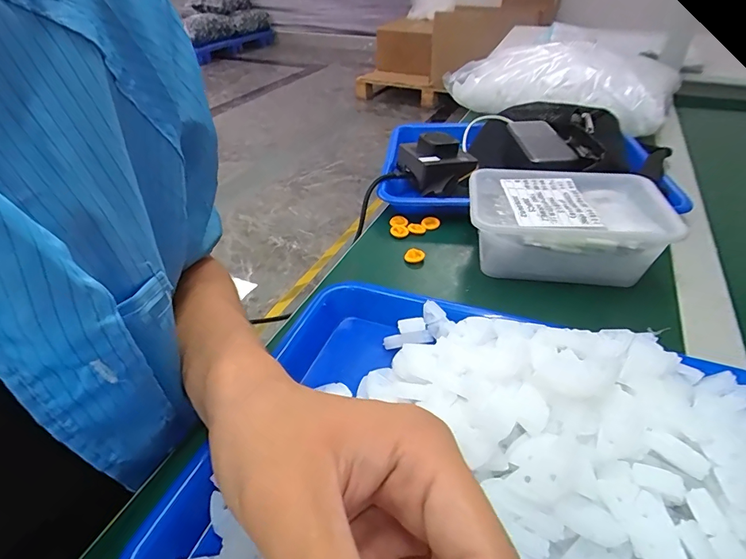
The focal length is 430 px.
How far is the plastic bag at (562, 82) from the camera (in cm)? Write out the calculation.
Edge pixels: (444, 76), (668, 111)
True span: about 37.5 cm
Span in the image = sqrt((668 - 444)^2 + (111 - 76)^2) = 227 px
Depth = focal length * true span / span in the image = 430 * 37.5 / 227 = 71.0 cm
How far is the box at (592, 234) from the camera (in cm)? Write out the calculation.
Edge pixels: (471, 222), (687, 230)
True span: about 20.9 cm
Span in the image = sqrt((687 - 471)^2 + (230 - 222)^2) = 216 px
Depth = focal length * true span / span in the image = 430 * 20.9 / 216 = 41.6 cm
